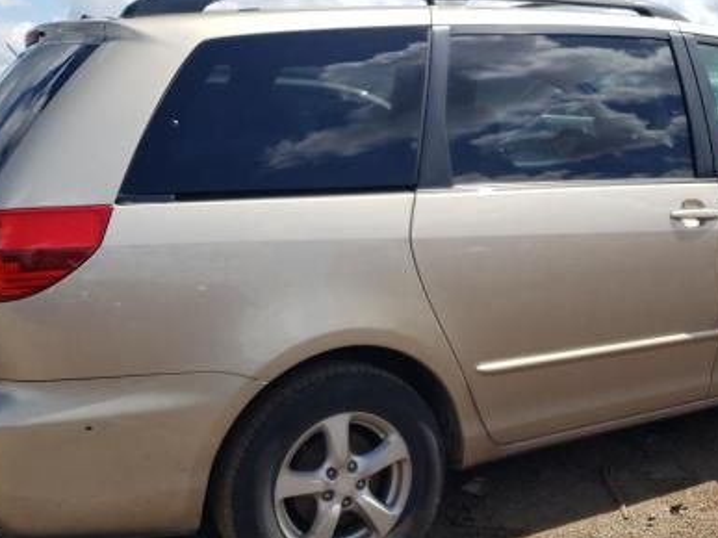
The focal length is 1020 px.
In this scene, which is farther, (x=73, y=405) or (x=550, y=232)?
(x=550, y=232)

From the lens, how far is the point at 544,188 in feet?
11.5

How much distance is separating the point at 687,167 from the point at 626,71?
0.43 m

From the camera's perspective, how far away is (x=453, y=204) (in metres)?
3.30

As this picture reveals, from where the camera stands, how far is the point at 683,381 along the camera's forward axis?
3.92m

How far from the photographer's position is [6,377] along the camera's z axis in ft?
9.26

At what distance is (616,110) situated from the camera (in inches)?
148

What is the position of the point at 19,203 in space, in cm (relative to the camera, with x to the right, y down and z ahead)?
(-91, -18, 282)

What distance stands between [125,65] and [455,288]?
3.96 feet

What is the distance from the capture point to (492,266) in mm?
3336

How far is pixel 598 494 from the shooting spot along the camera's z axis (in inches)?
160

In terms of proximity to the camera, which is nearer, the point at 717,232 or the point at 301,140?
the point at 301,140

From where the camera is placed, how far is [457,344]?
3.32m

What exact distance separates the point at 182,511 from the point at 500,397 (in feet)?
3.71

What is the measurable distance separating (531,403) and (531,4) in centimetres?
146

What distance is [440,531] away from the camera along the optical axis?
3.78m

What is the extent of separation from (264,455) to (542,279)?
1108 millimetres

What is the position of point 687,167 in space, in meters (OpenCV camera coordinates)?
(1.25, -0.38, 3.84)

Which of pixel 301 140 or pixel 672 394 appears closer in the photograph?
pixel 301 140

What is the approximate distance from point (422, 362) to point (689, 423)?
2044 millimetres

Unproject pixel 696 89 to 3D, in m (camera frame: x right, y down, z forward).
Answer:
(1.31, -0.69, 3.92)
